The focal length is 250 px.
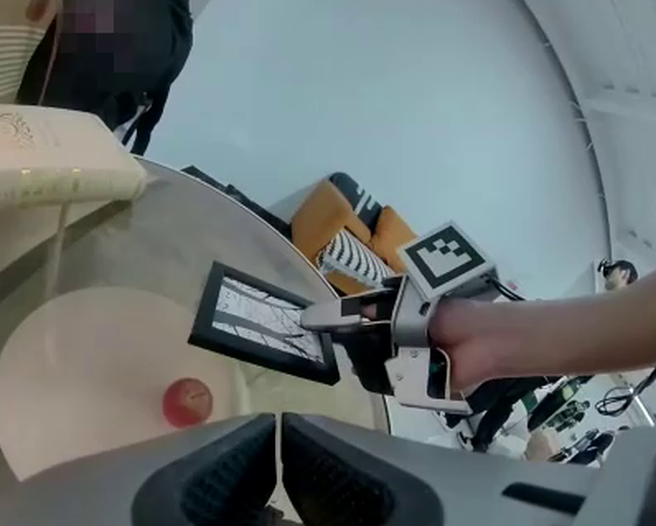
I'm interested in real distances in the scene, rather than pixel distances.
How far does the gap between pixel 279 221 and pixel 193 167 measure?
769 millimetres

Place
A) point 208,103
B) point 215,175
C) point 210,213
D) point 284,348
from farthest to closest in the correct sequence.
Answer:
point 215,175 → point 208,103 → point 210,213 → point 284,348

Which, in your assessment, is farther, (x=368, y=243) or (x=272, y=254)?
(x=368, y=243)

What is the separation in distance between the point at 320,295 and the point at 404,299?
302 mm

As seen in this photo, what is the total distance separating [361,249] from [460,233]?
1.396 m

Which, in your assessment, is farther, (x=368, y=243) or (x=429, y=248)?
(x=368, y=243)

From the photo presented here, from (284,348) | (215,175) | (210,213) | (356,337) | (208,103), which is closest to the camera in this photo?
(284,348)

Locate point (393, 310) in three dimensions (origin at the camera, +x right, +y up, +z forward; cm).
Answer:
(6.2, -4.4, 23.5)

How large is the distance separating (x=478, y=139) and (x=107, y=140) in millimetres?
2385

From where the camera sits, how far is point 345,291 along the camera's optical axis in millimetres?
1550

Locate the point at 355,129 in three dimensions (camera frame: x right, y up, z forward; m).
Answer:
(0.213, 0.942, 1.710)

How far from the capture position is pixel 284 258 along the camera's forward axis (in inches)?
20.47

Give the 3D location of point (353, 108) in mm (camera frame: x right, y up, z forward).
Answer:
(204, 1068, 1634)

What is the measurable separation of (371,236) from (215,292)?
1787mm

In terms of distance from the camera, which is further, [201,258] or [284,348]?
[201,258]

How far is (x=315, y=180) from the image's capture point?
184.9 cm

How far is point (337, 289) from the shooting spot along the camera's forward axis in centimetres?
156.8

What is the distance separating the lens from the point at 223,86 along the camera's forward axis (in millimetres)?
1385

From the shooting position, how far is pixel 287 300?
27.7cm

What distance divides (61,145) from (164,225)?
298mm

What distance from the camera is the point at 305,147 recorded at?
171.7 cm

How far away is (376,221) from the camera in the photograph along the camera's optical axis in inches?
78.21

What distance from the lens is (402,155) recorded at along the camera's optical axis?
6.087 feet
